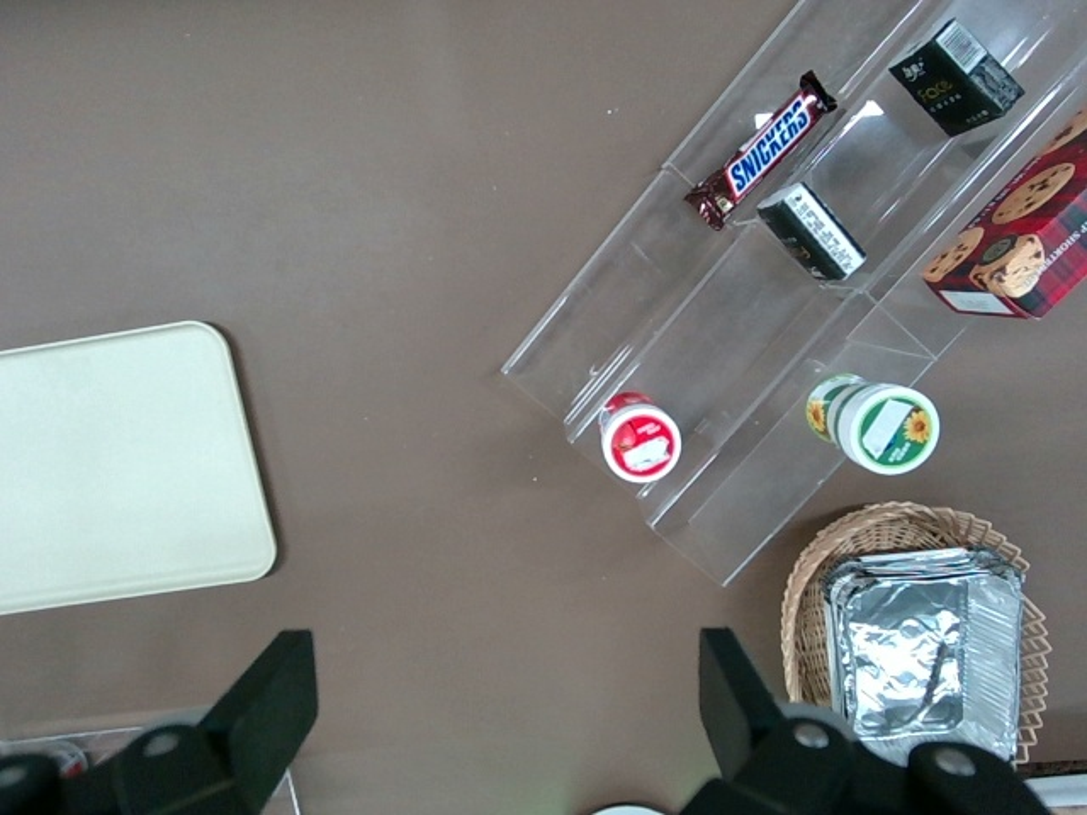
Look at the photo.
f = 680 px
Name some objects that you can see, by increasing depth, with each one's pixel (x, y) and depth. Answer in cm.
- white green container: [884, 428]; 39.0 cm
- white red container: [641, 442]; 41.5 cm
- small black box: [805, 226]; 42.2 cm
- chocolate bar: [720, 192]; 49.0 cm
- clear plastic tray: [724, 331]; 60.7 cm
- round wicker basket: [890, 527]; 62.6 cm

